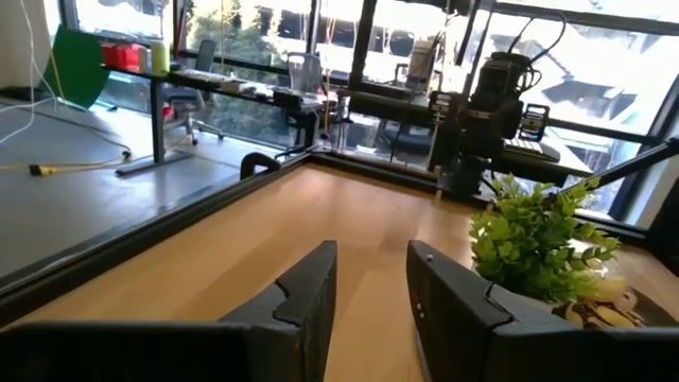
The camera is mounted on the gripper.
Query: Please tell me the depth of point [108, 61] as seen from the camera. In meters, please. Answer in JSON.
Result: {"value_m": 2.370}
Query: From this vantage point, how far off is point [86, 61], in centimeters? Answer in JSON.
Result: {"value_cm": 322.8}
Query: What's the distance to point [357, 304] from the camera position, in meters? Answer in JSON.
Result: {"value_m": 0.360}
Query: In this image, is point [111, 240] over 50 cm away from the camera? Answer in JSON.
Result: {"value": false}
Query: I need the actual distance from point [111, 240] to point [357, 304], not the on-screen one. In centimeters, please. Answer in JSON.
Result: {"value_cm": 26.9}
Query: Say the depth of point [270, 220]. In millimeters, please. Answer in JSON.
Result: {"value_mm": 505}
